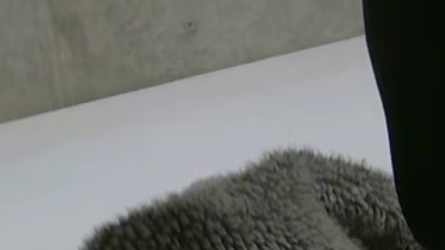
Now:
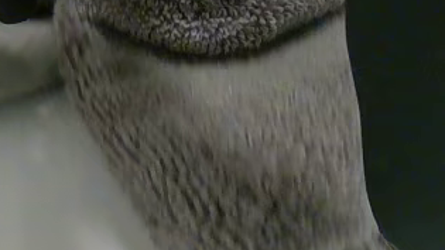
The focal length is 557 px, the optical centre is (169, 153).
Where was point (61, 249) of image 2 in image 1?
out of view
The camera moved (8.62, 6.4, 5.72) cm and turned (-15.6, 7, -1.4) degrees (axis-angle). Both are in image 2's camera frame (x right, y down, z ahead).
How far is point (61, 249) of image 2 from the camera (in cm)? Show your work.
In image 1: out of view, so can't triangulate
Depth by eye ≈ 23.2 cm
